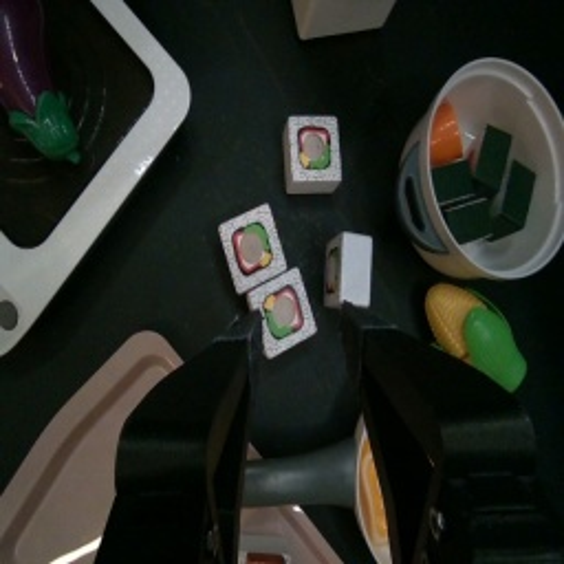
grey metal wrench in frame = no
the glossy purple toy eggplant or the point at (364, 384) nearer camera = point at (364, 384)
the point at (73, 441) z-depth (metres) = 0.221
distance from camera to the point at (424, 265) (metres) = 0.285
